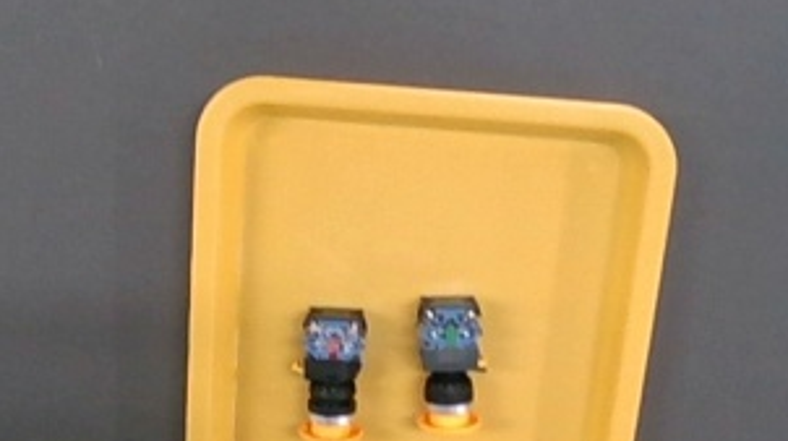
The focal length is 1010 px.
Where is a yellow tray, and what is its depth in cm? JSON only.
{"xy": [343, 194], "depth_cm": 59.1}
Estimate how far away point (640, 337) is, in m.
0.578
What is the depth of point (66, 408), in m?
0.637
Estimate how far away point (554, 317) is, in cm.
60.6
